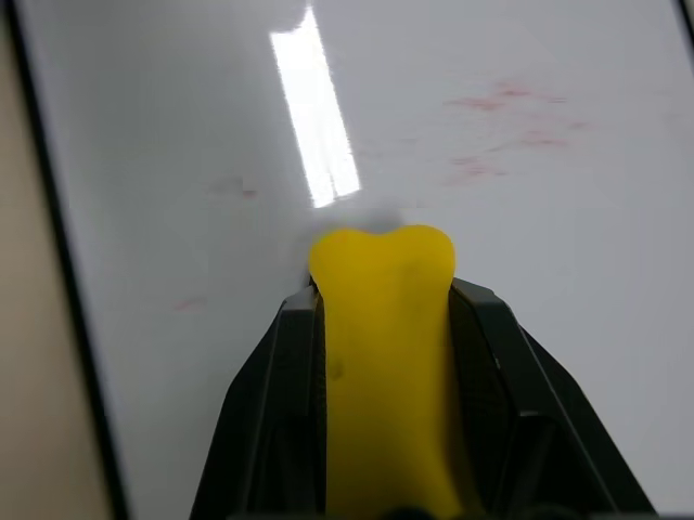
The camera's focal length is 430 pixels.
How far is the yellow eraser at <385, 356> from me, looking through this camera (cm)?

8.5 centimeters

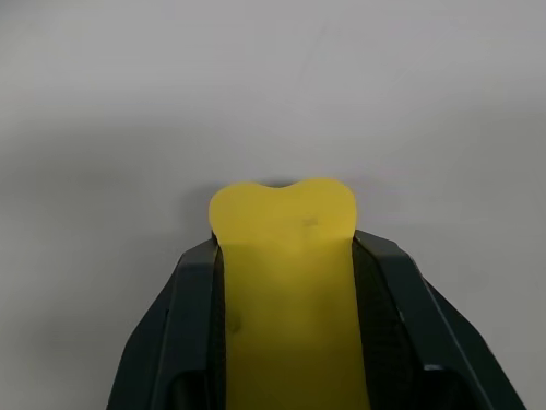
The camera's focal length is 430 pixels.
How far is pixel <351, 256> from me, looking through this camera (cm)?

9.1 centimeters

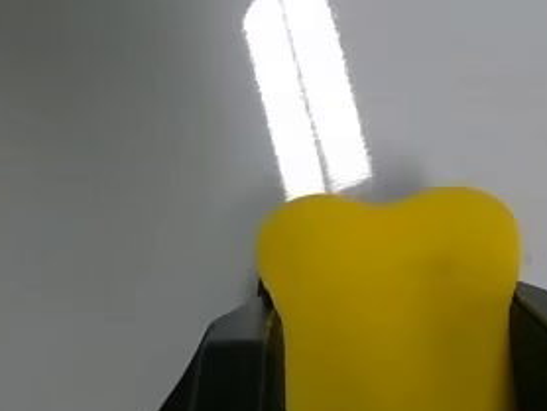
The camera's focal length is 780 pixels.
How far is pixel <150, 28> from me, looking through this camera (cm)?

11.9 centimeters

